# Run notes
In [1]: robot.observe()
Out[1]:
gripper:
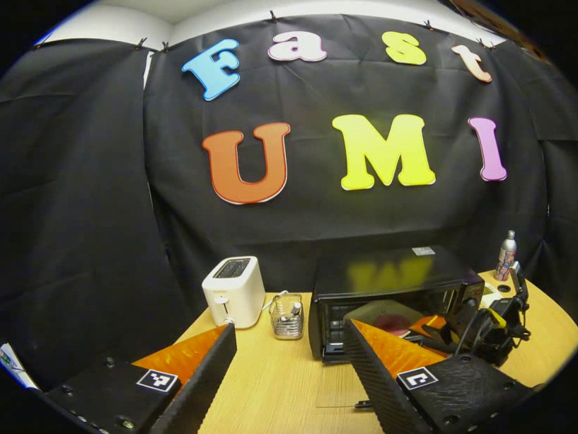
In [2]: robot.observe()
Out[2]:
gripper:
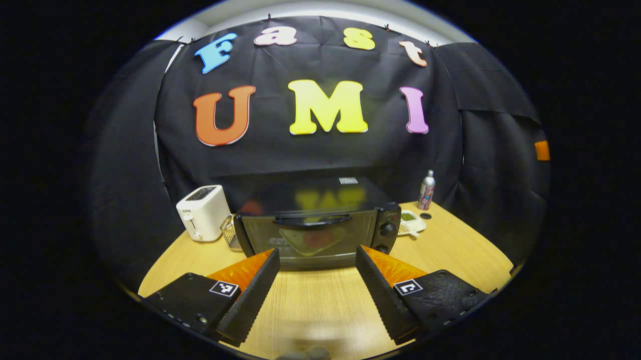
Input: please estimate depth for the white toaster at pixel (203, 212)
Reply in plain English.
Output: The white toaster at pixel (203, 212) sits about 37.1 centimeters away.
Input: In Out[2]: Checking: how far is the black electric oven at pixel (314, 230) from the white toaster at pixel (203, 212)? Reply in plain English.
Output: Approximately 34.3 centimeters.
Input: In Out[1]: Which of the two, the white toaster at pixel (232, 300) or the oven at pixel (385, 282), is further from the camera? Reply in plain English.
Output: I'd go with the white toaster.
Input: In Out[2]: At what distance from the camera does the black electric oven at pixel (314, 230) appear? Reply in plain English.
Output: It's 27.0 centimeters away.
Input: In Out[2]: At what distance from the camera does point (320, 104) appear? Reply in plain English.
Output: The camera is 59.2 centimeters from point (320, 104).
